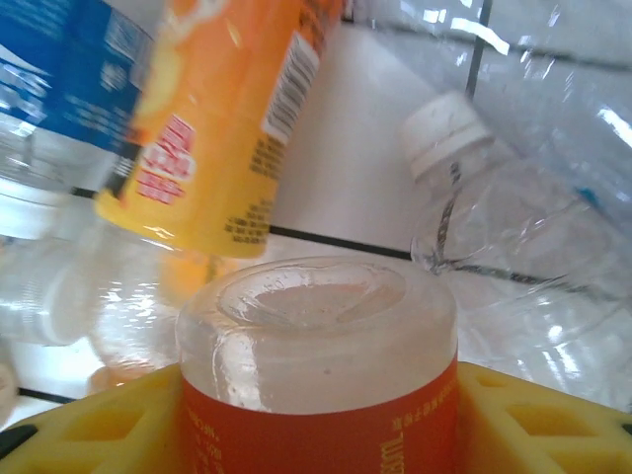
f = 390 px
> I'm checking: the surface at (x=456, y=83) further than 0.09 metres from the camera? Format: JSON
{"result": true}
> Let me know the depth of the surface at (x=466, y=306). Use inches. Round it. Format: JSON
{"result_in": 7}
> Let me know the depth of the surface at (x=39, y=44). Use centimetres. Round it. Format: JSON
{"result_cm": 12}
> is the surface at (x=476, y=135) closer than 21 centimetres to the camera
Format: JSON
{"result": true}
